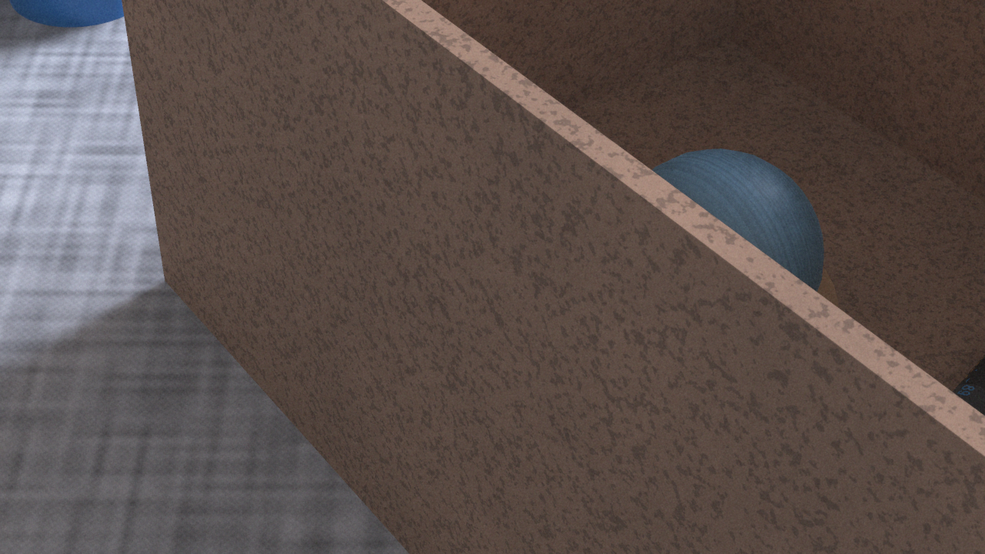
nearer to lens (point [743, 321] / point [353, 504]): point [743, 321]
closer: point [181, 236] or point [886, 8]: point [181, 236]
point [391, 534] vs point [827, 205] closest: point [391, 534]
